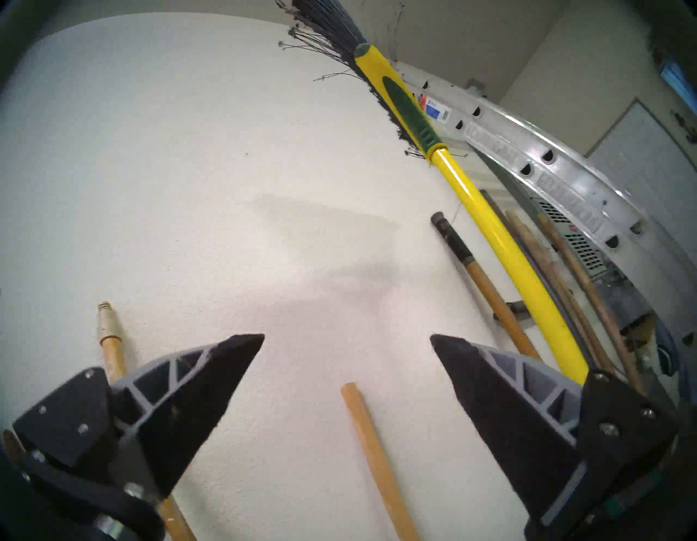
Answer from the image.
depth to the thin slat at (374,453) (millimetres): 345
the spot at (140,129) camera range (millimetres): 553
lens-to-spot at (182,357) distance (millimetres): 76
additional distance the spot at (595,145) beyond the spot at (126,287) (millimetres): 1685
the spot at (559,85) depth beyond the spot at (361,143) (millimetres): 1335
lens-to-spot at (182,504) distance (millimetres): 253
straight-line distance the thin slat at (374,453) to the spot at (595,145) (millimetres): 3279
